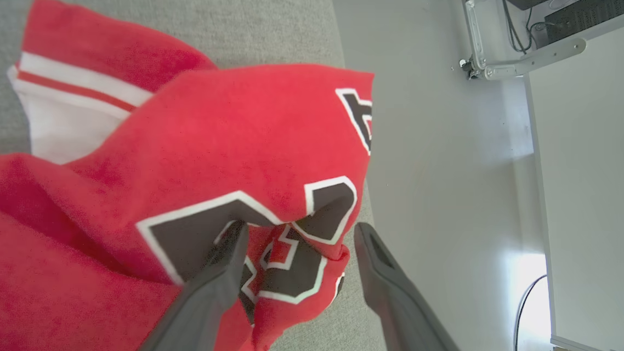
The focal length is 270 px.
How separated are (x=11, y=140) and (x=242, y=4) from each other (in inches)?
6.10

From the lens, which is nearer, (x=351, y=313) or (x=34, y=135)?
(x=34, y=135)

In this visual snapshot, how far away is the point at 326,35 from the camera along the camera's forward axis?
0.748 ft

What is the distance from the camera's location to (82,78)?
11.5cm

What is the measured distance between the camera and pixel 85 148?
4.63 inches

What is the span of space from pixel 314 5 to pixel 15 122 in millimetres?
217

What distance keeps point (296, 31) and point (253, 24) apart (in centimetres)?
3.7

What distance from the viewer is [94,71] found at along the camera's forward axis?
0.12m

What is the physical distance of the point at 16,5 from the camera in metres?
0.12

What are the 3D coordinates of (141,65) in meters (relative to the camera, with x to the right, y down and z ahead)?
(-0.085, -0.055, 0.129)

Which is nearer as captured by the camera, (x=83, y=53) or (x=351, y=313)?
(x=83, y=53)

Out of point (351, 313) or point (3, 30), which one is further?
point (351, 313)

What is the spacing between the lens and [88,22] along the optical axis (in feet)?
0.38

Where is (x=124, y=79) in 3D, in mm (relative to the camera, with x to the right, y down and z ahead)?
(-91, -46, 124)

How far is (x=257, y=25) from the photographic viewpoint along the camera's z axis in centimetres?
19.0

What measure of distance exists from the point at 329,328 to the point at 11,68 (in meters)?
0.23

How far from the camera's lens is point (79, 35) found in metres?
0.11

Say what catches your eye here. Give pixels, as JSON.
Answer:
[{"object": "garment", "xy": [210, 139]}]
